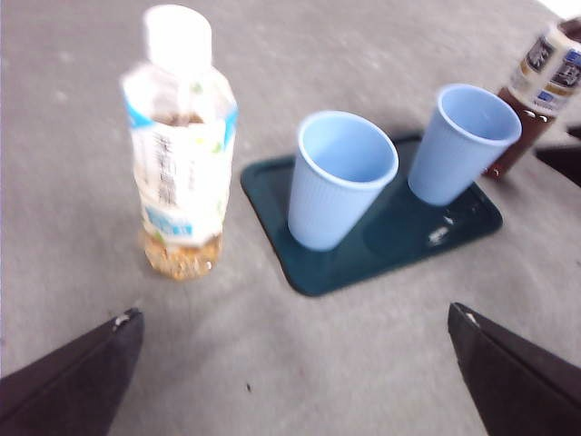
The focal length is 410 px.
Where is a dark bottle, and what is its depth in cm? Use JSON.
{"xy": [536, 86], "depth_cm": 41.3}
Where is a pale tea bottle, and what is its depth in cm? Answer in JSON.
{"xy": [180, 154], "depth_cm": 23.4}
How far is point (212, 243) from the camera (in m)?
0.329
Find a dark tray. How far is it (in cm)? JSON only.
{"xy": [390, 251], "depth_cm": 41.5}
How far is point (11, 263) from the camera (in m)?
0.330
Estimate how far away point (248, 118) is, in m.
0.492
